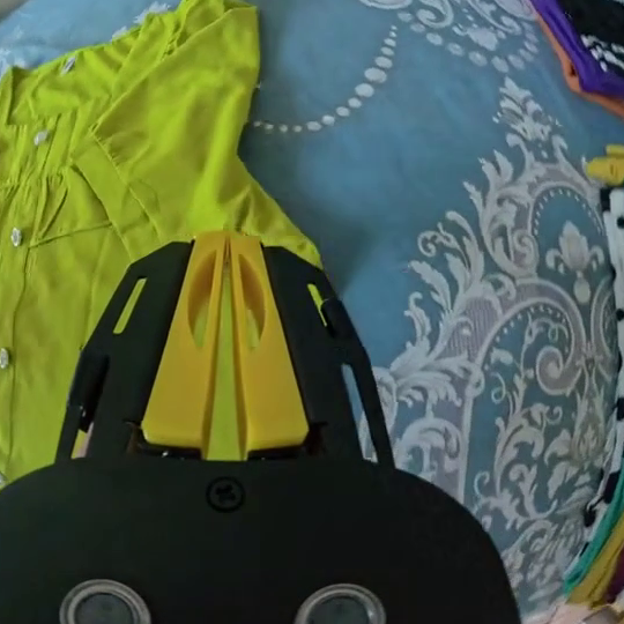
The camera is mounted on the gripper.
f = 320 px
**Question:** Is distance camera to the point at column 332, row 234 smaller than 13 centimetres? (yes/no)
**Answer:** no

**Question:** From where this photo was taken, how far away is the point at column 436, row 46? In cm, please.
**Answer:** 25.9

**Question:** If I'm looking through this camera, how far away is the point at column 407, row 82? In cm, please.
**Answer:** 25.6

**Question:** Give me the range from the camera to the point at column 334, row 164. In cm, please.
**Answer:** 25.4

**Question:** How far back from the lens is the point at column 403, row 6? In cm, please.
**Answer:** 26.5

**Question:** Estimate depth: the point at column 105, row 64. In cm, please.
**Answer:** 27.4

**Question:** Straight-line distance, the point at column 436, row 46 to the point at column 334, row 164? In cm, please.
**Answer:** 18.9

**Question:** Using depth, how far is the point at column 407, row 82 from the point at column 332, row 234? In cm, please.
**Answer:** 17.2

